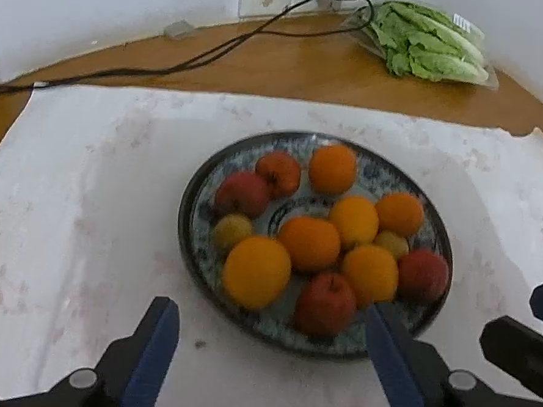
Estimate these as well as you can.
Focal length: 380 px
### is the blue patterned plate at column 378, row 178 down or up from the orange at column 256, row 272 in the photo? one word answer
Up

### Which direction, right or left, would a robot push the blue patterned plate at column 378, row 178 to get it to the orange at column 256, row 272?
Left

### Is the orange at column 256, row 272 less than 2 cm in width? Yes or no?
No

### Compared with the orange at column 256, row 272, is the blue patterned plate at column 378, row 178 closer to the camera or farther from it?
Farther

